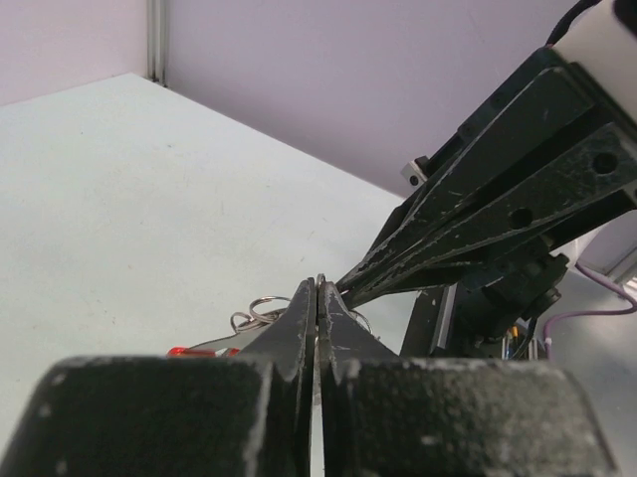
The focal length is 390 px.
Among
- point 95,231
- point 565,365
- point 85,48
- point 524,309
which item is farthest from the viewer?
point 85,48

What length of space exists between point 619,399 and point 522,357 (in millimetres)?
137

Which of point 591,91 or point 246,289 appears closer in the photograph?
point 591,91

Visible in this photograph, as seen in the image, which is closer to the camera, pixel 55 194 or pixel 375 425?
pixel 375 425

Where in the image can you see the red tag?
[184, 351]

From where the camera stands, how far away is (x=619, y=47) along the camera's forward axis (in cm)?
12.9

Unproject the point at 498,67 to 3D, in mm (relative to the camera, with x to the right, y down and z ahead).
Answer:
(287, -285, 628)

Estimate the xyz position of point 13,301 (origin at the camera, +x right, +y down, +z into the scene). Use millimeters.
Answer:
(-303, 59, 378)

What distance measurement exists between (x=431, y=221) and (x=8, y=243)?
472 mm

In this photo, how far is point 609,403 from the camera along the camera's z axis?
19.41 inches

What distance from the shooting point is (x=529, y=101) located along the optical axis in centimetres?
14.4

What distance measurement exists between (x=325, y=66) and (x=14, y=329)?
63.6 centimetres

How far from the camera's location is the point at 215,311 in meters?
0.435

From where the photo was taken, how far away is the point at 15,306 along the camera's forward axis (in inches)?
14.78

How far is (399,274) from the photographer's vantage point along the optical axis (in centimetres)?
15.7

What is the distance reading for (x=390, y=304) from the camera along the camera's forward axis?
0.528m

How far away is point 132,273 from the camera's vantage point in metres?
0.442

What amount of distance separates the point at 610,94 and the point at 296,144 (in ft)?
2.459
